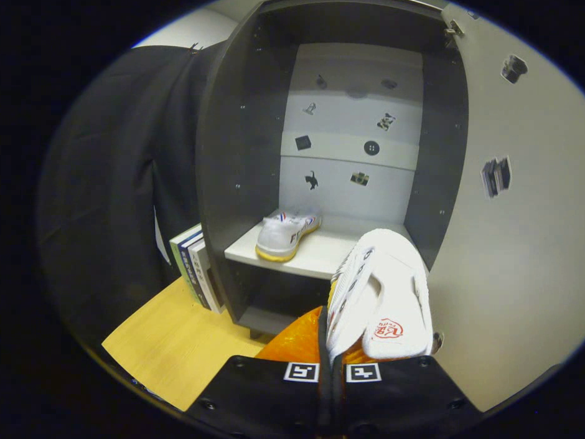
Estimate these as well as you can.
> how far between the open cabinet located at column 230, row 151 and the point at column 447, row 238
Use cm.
36.5 cm
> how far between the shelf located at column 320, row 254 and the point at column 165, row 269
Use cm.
93.0 cm
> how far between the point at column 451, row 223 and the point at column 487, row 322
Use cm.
16.7 cm
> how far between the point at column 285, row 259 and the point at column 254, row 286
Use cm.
20.7 cm
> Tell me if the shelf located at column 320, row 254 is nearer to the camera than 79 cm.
yes
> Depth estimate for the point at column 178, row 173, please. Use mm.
738 mm
